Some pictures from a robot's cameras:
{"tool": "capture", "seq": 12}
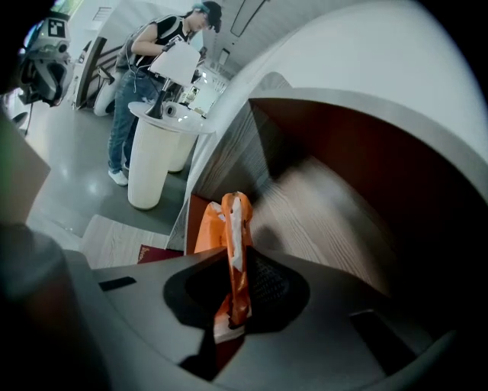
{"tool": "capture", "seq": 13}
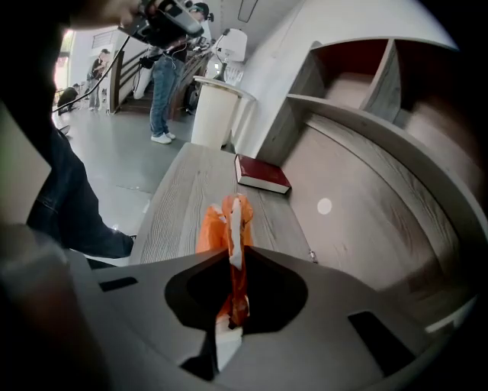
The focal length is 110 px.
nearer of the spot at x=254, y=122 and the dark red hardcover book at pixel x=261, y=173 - the dark red hardcover book at pixel x=261, y=173
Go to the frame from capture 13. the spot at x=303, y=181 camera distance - 40.6 cm
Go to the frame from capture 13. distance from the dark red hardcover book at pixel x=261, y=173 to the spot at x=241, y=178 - 8.4 cm
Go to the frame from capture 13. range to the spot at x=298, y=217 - 39.6 cm
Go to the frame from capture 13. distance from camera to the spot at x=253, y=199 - 38.4 cm
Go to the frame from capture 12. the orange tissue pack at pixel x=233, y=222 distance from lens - 10.3 cm
